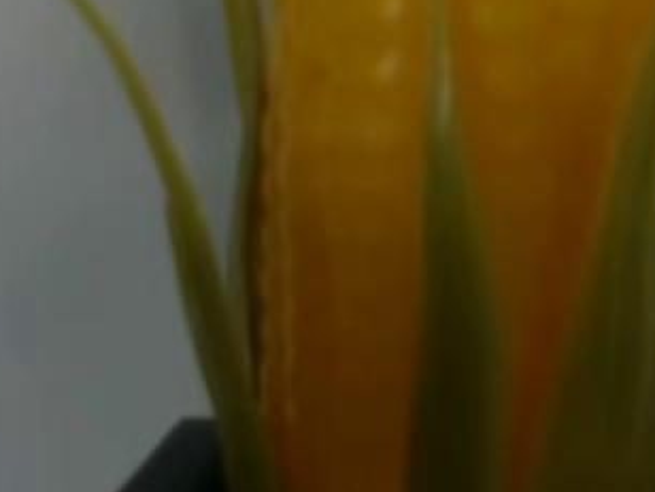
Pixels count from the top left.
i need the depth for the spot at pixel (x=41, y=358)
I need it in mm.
It's about 182 mm away.

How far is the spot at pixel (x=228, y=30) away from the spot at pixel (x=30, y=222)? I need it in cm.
Around 3.7 cm.

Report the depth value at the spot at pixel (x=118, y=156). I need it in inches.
Depth: 7.0 in.

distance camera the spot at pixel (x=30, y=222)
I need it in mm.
Roughly 180 mm.

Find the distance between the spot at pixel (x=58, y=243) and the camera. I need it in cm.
It's roughly 18.0 cm from the lens.

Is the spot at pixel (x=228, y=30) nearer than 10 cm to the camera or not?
no

